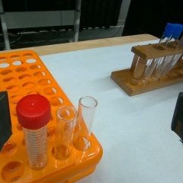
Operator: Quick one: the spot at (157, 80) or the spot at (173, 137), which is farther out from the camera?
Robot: the spot at (157, 80)
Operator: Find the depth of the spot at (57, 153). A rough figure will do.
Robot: around 148 mm
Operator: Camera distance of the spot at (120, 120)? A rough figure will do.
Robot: around 267 mm
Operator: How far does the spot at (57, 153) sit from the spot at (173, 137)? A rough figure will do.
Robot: around 187 mm
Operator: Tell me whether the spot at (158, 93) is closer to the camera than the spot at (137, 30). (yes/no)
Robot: yes
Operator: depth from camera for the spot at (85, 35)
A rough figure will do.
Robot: around 2300 mm
